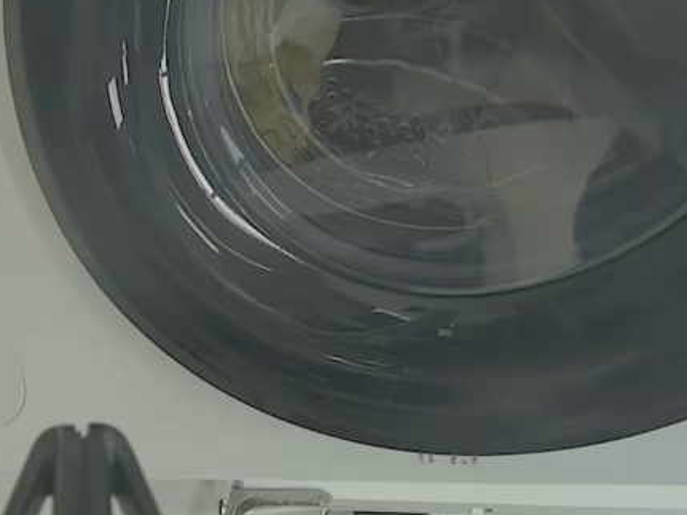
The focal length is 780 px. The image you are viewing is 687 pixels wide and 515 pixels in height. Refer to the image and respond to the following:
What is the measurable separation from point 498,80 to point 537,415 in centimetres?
18.7

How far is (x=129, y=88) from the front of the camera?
1.427 ft

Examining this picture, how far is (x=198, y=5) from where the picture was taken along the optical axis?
0.460m

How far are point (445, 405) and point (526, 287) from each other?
8.1 cm

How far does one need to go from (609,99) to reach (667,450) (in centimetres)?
20.5

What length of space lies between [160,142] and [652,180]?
0.855ft

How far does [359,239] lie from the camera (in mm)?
513

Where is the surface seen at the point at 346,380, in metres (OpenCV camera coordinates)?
(0.002, 0.075, 0.497)

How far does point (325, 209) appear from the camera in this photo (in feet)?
1.670

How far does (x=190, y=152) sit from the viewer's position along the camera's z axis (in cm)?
46.9

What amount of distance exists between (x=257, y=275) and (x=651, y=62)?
225 mm

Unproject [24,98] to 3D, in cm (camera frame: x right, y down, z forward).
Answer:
(-17.6, -9.4, 42.6)

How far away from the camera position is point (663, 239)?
475mm

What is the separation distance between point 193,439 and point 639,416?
0.890 feet

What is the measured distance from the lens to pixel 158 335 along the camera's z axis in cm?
48.4

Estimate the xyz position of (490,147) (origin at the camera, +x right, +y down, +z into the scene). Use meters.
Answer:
(0.078, -0.061, 0.503)

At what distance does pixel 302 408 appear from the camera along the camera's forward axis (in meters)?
0.502

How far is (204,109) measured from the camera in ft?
1.564
